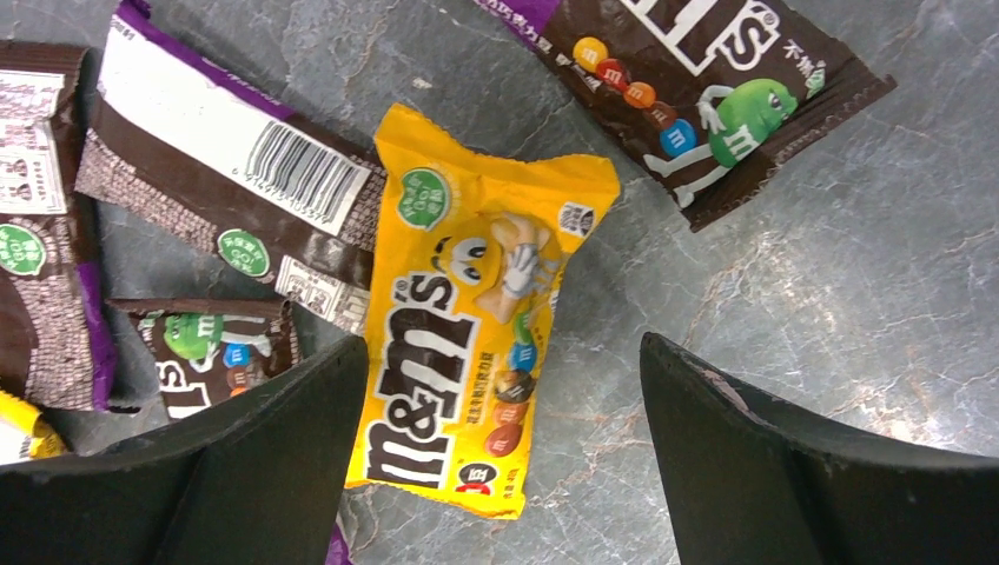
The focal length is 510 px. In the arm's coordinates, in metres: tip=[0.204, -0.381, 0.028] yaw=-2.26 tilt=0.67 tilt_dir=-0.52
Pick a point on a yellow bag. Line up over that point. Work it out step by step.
Yellow bag: at (477, 318)
Spot straight below the gripper: (500, 347)
Offset right in the picture: about -0.003 m
Offset up in the picture: about 0.013 m
Picture right, in the arm's axes = (cos(yaw), sin(yaw)) = (cos(-2.26), sin(-2.26)) = (-0.636, -0.772)
Picture up, in the arm's axes = (-sin(yaw), cos(yaw)) = (0.772, -0.636)
Move = offset right * picture right + offset up * picture up = -0.003 * (-0.636, -0.772) + 0.013 * (0.772, -0.636) = (0.012, -0.006) m
Goal = tip + move = (0.204, -0.381) + (0.012, -0.006) = (0.216, -0.387) m
Length of the move = sqrt(0.012^2 + (-0.006)^2) = 0.013 m
Lined up already (within 0.02 m)? 0.013 < 0.02, so yes
